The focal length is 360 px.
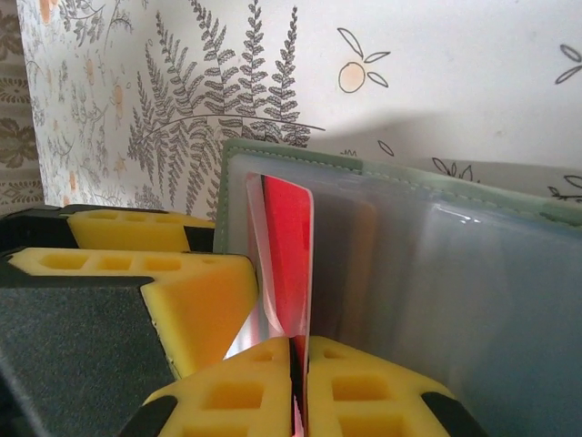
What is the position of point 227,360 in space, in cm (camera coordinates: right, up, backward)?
(-1.4, -3.1, -7.7)

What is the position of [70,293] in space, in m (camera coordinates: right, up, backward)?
(-0.048, -0.016, -0.076)

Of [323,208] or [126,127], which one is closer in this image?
[323,208]

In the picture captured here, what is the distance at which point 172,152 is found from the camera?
0.579 ft

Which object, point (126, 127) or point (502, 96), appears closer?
point (502, 96)

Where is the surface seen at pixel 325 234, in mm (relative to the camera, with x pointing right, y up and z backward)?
(9, -5, -103)

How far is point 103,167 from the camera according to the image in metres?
0.26

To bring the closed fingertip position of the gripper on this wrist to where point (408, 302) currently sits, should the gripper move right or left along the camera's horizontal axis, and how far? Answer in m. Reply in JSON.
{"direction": "right", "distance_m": 0.026}

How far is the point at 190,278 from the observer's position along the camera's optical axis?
0.301 feet

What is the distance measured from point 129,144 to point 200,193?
87mm

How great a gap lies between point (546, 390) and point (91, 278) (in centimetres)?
9.8

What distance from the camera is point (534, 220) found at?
0.212 ft

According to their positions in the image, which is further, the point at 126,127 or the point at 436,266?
the point at 126,127

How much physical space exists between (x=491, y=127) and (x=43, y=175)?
0.53 m

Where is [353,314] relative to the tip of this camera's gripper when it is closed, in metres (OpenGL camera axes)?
(0.015, 0.009, -0.004)

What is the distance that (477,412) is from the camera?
0.08 m

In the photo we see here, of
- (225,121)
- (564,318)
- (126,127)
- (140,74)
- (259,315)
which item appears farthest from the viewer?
(126,127)

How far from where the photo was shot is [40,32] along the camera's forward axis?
0.35m

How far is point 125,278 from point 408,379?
67 millimetres

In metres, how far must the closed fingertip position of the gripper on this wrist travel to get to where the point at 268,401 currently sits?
0.03

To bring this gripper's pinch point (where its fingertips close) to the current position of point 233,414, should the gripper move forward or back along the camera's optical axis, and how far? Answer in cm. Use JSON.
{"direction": "back", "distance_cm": 3.5}

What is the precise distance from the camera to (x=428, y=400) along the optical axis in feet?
0.20

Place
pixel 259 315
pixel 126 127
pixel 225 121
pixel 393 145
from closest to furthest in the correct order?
1. pixel 393 145
2. pixel 259 315
3. pixel 225 121
4. pixel 126 127

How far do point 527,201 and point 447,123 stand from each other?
2.3cm

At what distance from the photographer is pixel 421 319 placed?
0.268 feet

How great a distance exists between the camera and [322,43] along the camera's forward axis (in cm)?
9.9

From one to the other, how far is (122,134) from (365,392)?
21.5 centimetres
